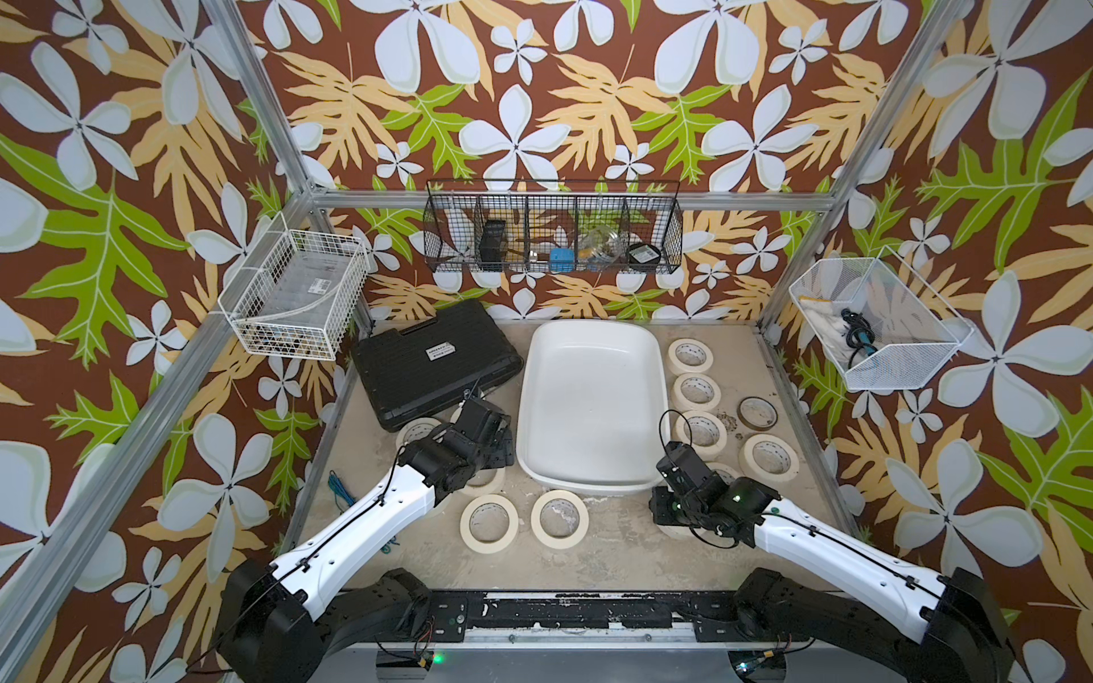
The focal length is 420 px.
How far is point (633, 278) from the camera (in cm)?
116.0
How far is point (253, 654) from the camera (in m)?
0.409
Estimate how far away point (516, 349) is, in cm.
108.3
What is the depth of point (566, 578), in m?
0.804
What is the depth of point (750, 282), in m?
1.174
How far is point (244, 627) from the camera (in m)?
0.422
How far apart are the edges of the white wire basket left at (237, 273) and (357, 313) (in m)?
0.203
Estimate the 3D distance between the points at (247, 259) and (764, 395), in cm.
118.1
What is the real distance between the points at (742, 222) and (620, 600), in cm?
89.0
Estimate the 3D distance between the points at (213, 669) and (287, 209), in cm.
85.4
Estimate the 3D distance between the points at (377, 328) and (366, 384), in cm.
25.3
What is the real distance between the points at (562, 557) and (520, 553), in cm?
8.3
